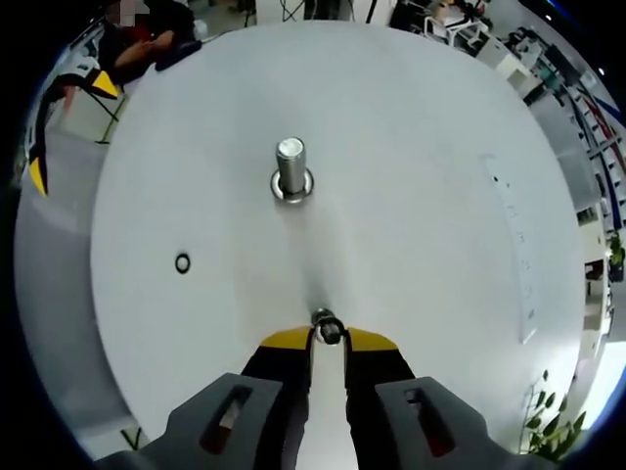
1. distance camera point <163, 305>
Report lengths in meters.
0.151 m.
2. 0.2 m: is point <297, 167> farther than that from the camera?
No.
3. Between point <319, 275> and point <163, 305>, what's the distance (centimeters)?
15.5 cm.
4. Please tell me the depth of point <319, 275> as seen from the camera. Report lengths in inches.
6.7 in.
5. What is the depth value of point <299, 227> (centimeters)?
17.7 cm.
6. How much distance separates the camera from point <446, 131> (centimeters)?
22.1 cm.
